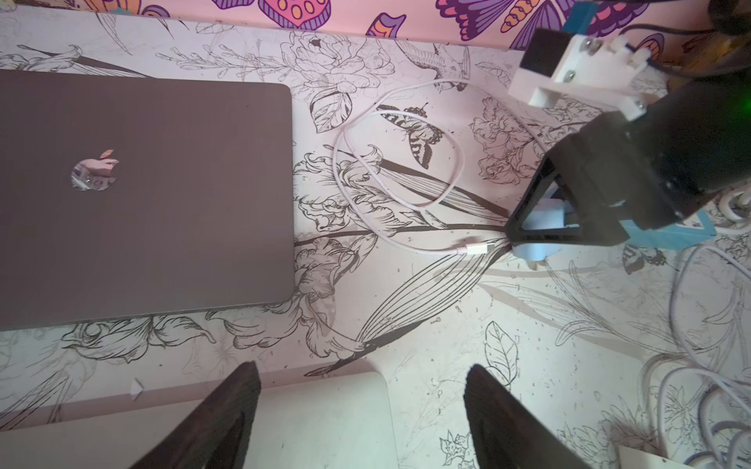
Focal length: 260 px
(1) Would you say the dark grey laptop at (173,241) is left or right of the gripper?
Solution: left
(2) In the direction the gripper is pointing, how far off is the dark grey laptop, in centimetres? No need to be exact.
Solution: 11
